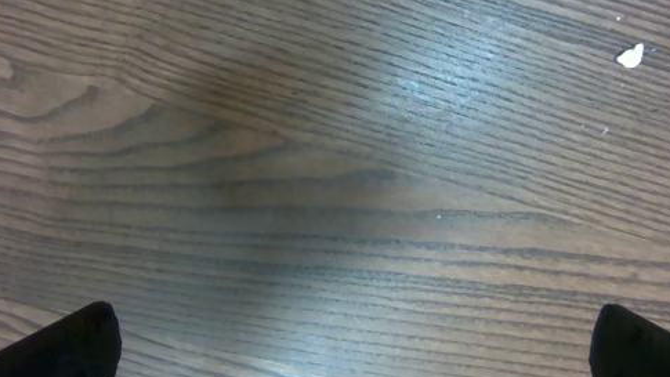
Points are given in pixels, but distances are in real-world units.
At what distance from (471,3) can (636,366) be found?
0.554 feet

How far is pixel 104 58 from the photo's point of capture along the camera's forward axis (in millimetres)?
208

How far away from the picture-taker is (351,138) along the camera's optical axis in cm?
21.5

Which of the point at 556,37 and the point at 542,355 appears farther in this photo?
the point at 542,355

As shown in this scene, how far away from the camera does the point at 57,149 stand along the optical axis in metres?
0.219

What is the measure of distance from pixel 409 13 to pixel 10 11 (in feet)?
0.595

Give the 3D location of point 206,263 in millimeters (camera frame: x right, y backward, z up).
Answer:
(-65, -232, -38)

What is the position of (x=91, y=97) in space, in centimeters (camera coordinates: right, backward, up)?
(-11.4, -21.2, 4.3)

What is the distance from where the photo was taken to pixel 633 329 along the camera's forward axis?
7.7cm

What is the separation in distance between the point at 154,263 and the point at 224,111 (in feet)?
0.285

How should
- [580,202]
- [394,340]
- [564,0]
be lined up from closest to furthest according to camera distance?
1. [564,0]
2. [580,202]
3. [394,340]

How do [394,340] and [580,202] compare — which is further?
[394,340]

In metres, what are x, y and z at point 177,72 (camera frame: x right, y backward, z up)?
(-0.073, -0.209, 0.054)

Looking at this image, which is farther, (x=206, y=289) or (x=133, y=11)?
(x=206, y=289)

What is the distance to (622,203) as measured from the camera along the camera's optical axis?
8.70 inches

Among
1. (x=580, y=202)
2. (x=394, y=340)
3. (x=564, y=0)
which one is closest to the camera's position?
(x=564, y=0)

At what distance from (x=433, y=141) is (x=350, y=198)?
0.049 meters

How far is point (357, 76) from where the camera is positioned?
0.682ft

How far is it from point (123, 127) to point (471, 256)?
0.183 metres

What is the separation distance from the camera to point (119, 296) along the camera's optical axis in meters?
0.237

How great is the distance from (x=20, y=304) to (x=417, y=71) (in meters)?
0.236

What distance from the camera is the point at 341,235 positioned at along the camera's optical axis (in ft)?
0.746

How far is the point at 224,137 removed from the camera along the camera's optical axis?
0.709 ft
